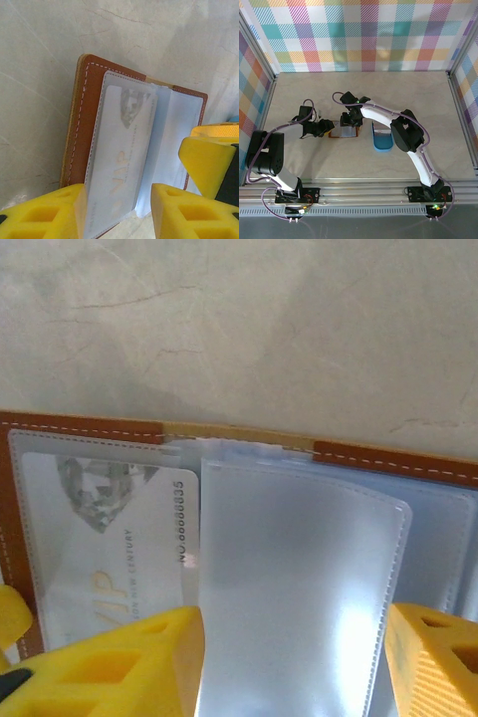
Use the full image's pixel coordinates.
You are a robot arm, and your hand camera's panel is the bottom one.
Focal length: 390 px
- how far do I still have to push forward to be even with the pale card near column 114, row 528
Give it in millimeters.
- 28mm.
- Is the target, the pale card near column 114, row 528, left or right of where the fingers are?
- Left.
